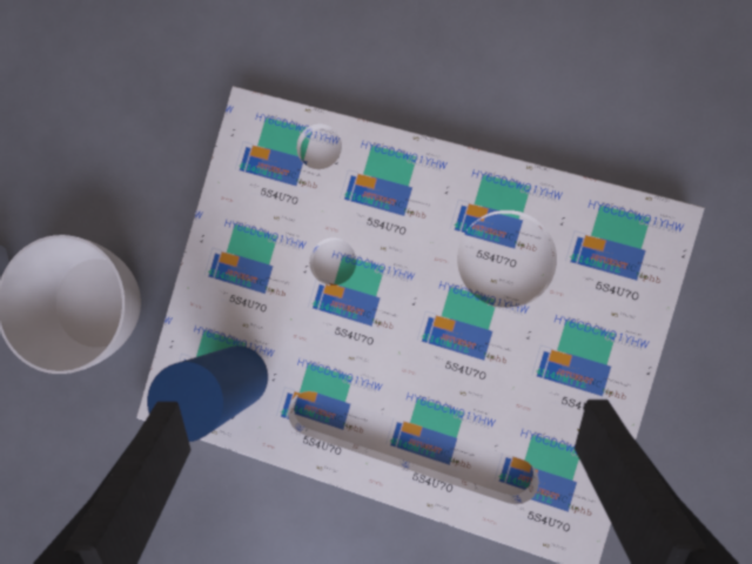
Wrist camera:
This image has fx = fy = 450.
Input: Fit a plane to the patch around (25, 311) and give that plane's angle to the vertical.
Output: 18 degrees
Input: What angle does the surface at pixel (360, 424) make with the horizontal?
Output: 0 degrees
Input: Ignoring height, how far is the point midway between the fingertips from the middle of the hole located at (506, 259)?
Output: 0.070 meters
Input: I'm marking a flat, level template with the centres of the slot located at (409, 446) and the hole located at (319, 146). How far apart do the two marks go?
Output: 0.142 meters
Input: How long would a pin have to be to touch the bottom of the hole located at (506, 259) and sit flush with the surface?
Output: 0.006 meters
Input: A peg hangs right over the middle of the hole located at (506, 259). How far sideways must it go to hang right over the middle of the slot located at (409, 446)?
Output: 0.094 meters
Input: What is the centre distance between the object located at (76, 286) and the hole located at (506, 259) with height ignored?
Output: 0.201 meters
